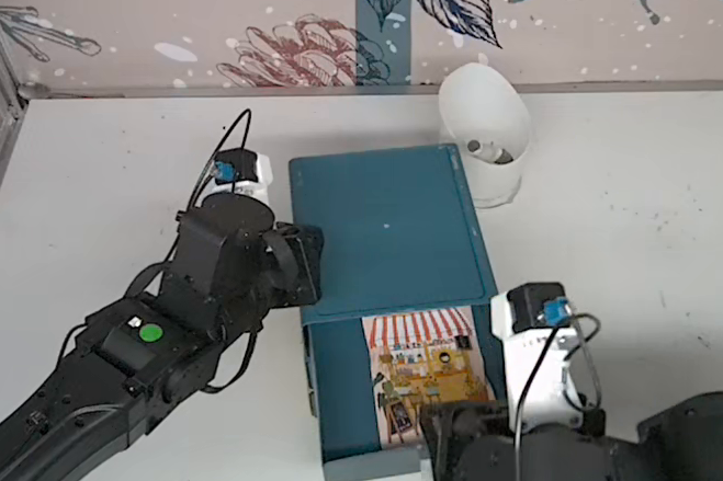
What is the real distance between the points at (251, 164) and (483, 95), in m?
0.426
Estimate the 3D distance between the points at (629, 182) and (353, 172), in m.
0.466
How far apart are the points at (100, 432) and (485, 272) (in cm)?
39.1
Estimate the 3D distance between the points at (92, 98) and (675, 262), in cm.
89.9
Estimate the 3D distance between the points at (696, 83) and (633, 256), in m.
0.362
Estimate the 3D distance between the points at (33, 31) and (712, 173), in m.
1.014
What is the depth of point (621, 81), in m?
1.277
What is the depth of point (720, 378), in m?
0.936
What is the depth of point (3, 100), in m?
1.240
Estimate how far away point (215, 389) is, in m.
0.634
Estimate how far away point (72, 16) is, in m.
1.171
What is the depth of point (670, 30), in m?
1.223
